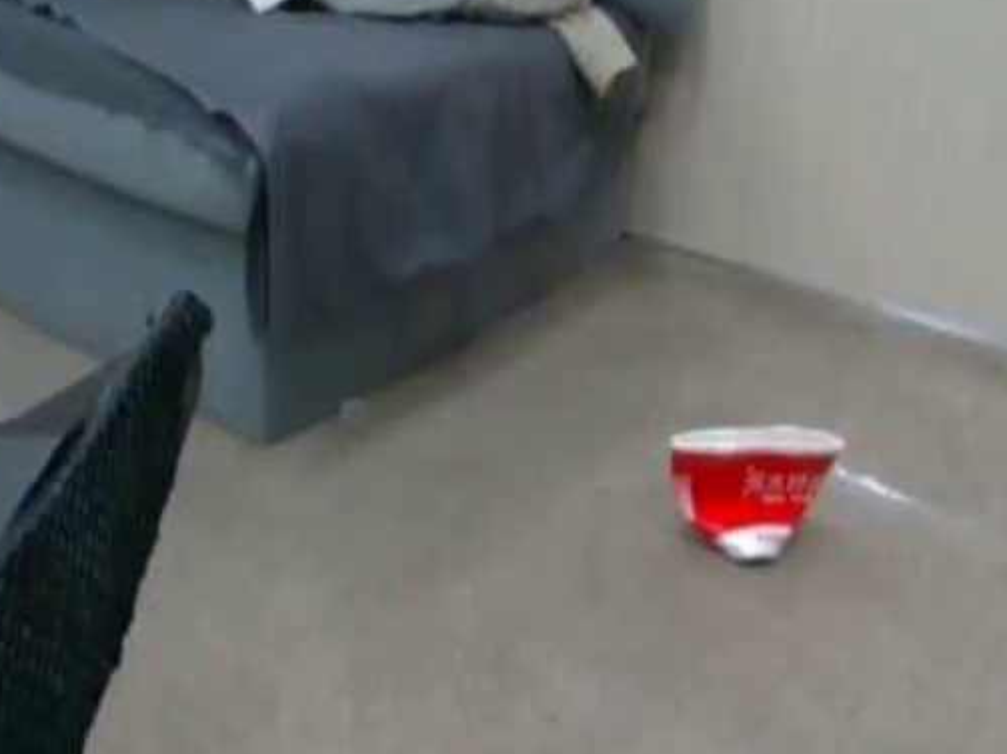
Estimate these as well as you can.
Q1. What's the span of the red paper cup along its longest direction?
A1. 13.3 centimeters

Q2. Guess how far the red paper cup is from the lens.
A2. 88.2 centimeters

